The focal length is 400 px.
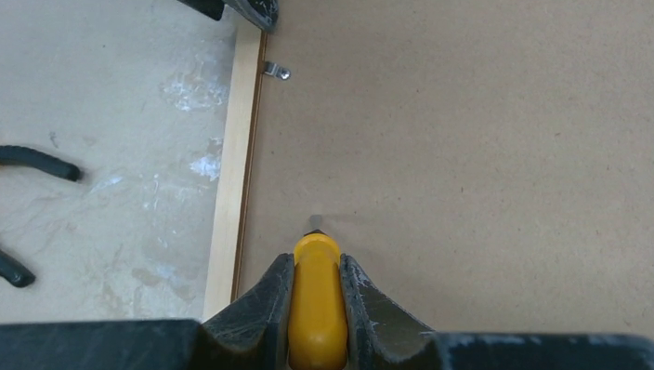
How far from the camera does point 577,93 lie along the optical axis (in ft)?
0.717

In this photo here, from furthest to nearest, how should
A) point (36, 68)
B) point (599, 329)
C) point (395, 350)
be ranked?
point (36, 68)
point (599, 329)
point (395, 350)

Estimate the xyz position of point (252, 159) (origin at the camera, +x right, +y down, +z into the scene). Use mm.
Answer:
(-45, -15, 241)

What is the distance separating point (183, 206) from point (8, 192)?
0.402 ft

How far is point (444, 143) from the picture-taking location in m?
0.224

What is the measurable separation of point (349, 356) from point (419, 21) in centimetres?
21.2

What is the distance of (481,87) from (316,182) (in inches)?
4.20

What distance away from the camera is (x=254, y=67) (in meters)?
0.246

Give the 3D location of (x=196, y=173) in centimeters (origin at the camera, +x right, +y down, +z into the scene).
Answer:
(-8.0, -0.7, 24.7)

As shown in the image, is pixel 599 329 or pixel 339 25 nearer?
pixel 599 329

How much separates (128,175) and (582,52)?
27.5cm

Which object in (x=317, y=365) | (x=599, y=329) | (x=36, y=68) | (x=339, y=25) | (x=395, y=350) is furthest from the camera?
(x=36, y=68)

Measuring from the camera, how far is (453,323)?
0.704 feet

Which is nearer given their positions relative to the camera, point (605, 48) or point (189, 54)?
point (605, 48)

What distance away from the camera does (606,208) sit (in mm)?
209

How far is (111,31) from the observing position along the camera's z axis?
10.58 inches

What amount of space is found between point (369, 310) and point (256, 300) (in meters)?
0.027

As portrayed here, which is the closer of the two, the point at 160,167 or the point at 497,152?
the point at 497,152

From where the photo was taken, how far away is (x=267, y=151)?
0.241 m

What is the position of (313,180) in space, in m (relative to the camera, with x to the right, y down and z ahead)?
(-0.008, -0.002, 0.236)

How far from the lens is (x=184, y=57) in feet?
0.851

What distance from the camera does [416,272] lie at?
22.0cm

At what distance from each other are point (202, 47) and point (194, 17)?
23 millimetres
